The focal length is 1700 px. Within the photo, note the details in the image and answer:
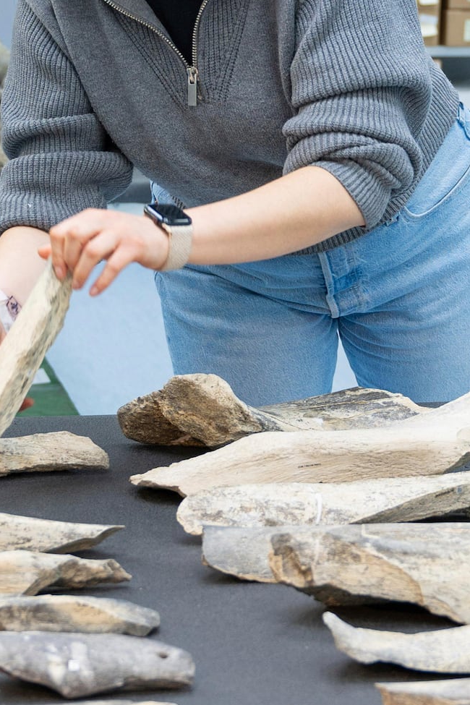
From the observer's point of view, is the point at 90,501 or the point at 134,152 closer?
the point at 90,501

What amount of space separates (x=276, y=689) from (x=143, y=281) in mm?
4523

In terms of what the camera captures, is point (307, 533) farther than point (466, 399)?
No

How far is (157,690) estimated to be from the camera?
1159mm

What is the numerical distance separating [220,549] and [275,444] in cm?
20

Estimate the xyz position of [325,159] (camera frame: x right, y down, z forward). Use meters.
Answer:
(0.09, -0.19, 1.70)

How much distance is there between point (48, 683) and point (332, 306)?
94 cm

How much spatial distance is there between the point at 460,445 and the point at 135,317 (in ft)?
12.0

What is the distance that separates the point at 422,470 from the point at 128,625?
42 centimetres

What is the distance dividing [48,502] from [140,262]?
9.4 inches

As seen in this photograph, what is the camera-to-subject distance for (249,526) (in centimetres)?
143

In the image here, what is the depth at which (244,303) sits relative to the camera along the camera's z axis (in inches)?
80.3

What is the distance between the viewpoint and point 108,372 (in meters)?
4.55

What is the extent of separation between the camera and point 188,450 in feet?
5.52

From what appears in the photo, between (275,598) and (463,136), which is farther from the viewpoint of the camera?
(463,136)

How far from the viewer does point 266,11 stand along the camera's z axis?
176 cm

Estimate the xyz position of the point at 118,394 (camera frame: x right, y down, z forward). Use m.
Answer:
(-0.29, 0.11, 4.31)

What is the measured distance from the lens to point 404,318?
2021 mm

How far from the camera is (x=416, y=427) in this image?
161 cm

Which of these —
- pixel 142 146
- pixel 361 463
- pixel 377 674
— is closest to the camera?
pixel 377 674

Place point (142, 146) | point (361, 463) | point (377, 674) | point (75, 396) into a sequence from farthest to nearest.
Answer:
point (75, 396)
point (142, 146)
point (361, 463)
point (377, 674)

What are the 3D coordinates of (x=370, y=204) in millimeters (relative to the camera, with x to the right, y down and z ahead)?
(137, -150, 1717)

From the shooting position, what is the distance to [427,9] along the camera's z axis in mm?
5773
